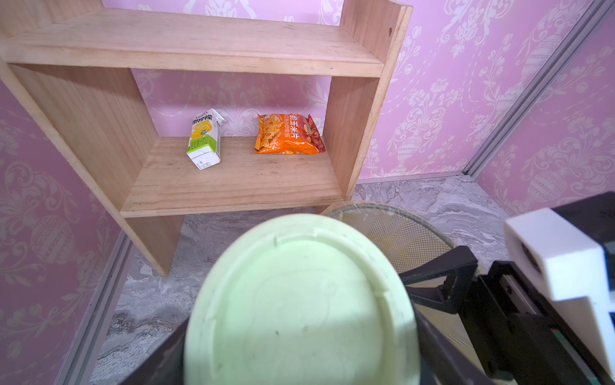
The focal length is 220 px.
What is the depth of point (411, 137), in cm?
70.5
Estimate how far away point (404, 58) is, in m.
0.531
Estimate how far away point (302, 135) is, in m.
0.455
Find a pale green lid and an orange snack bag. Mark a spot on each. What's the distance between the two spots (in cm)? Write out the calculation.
Pale green lid: at (302, 312), depth: about 7.9 cm
Orange snack bag: at (289, 135), depth: about 44.2 cm
Offset in the image plane: about 14.9 cm
Depth offset = 44.2 - 7.9 = 36.3 cm
Total distance = sqrt(offset in the image plane^2 + depth offset^2) = sqrt(14.9^2 + 36.3^2) = 39.2 cm
